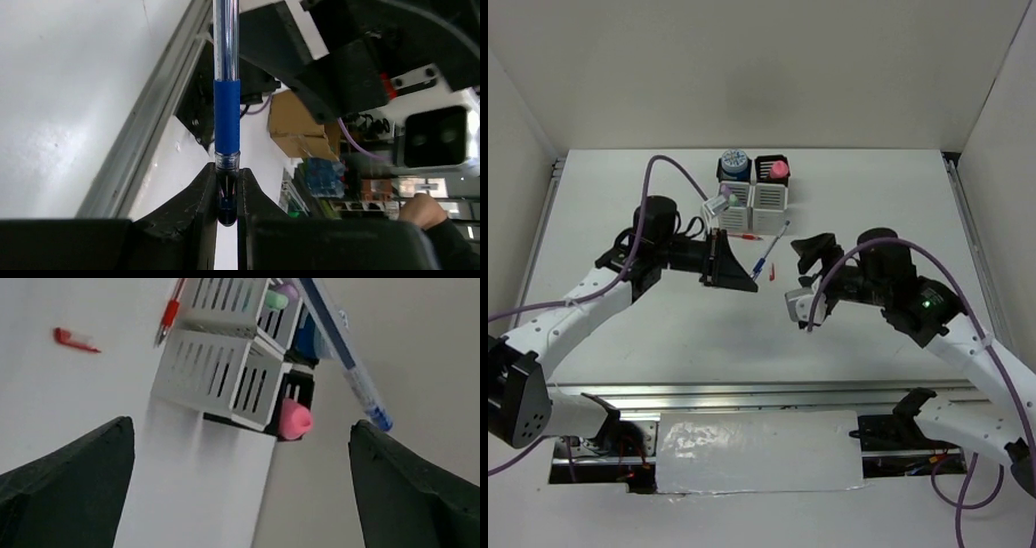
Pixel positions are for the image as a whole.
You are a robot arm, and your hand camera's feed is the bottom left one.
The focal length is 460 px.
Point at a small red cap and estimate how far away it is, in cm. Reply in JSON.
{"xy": [75, 339], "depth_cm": 39.9}
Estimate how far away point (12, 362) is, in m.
0.354
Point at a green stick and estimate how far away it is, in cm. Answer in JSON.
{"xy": [277, 302], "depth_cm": 46.5}
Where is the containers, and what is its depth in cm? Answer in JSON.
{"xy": [225, 370], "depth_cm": 45.1}
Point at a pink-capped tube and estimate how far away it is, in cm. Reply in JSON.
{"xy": [296, 421], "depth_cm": 52.0}
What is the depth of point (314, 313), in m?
0.162
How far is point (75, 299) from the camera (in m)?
0.394
